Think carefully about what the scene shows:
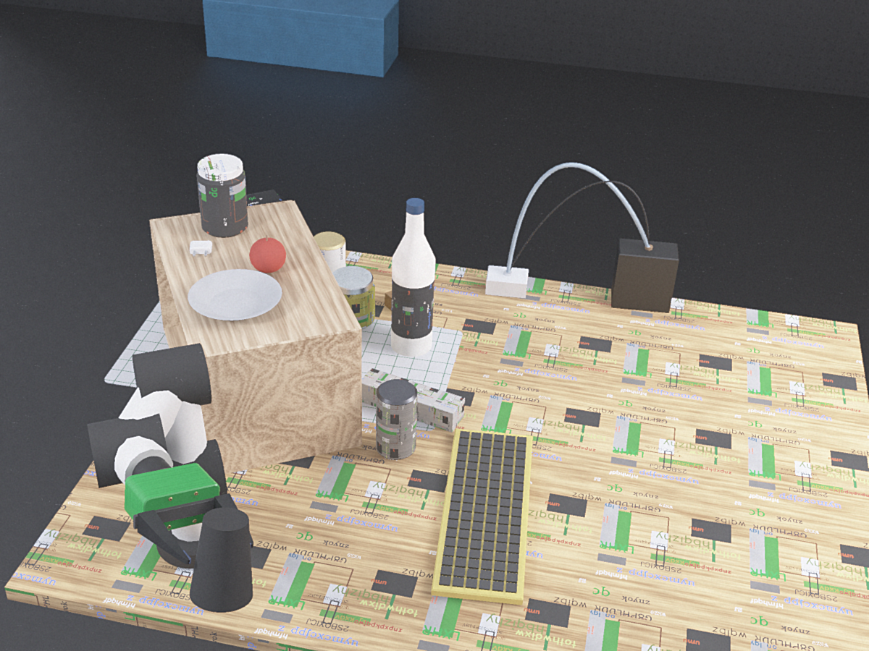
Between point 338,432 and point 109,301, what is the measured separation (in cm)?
178.5

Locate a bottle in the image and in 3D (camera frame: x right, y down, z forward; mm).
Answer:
[413, 287], at (-38, -67, 1991)

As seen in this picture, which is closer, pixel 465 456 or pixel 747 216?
pixel 465 456

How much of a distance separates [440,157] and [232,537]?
3.121m

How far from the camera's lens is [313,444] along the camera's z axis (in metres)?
1.833

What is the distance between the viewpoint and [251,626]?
1.557 m

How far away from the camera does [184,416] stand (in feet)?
5.128

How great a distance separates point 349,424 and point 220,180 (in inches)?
18.06

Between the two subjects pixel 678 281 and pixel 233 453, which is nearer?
pixel 233 453

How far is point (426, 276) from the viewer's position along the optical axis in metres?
1.988

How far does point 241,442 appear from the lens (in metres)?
1.779

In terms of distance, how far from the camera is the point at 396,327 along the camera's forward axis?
2.054 meters

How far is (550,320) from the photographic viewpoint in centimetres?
219.3

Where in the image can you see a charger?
[200,247]

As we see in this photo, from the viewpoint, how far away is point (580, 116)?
4.608 meters

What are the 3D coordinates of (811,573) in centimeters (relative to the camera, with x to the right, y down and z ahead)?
(55.6, 36.7, 167.2)

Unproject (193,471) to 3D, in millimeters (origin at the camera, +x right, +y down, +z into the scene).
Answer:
(-306, 186, 1440)

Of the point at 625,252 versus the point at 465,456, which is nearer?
the point at 465,456

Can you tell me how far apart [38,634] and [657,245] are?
4.955ft
